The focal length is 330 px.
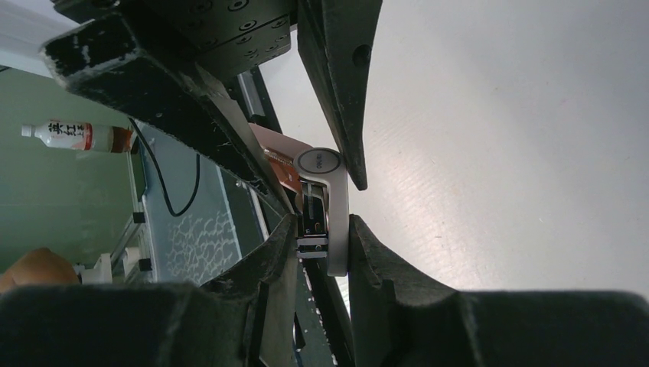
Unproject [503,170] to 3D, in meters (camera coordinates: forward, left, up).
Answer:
(0.243, -0.131, 0.010)

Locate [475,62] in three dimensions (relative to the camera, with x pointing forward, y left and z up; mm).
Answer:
(260, -118, 97)

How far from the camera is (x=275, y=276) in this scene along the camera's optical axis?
8.1cm

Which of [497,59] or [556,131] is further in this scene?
[497,59]

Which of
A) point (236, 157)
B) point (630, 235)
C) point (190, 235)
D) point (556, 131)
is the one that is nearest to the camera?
point (236, 157)

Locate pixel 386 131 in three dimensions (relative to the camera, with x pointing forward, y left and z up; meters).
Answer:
(0.318, -0.057, 0.050)

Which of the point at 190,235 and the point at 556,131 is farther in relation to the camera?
the point at 190,235

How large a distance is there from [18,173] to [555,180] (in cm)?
158.4

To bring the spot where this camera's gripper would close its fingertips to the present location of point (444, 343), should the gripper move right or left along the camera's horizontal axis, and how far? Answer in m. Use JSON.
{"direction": "right", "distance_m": 0.016}

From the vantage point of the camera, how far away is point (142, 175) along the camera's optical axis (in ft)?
2.69

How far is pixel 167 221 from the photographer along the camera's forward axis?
692 mm

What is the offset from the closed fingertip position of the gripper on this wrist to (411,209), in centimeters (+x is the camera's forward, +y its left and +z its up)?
(14.6, -7.7, -0.6)

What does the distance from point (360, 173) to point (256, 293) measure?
10.0 cm

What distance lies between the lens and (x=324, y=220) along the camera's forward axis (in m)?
0.14

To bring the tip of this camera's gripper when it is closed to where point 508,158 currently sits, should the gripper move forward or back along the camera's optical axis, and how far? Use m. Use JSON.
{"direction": "forward", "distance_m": 0.091}

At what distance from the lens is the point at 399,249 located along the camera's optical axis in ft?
1.00

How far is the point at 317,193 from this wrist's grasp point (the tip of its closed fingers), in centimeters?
1.3

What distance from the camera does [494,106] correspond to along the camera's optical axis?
0.25 metres

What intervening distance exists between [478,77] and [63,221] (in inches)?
60.53

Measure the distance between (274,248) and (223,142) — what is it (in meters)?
0.04

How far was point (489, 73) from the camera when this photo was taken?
252 mm

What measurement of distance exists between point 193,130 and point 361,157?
0.07m

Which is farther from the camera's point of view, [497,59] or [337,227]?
[497,59]

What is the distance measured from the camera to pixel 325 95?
0.13 m

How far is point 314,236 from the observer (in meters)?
0.13

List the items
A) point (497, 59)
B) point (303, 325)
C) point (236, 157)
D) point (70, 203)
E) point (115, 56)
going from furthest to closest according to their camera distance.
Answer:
point (70, 203)
point (303, 325)
point (497, 59)
point (236, 157)
point (115, 56)

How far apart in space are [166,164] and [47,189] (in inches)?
34.76
